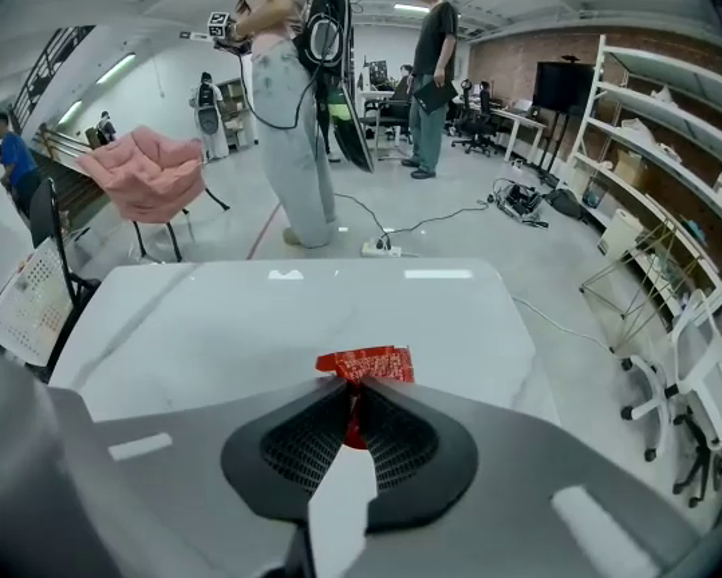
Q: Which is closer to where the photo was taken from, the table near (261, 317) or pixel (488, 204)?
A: the table near (261, 317)
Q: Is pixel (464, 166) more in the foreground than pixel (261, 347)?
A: no
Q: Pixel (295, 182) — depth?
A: 77.1 centimetres
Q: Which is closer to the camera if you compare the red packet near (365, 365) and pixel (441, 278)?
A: the red packet near (365, 365)
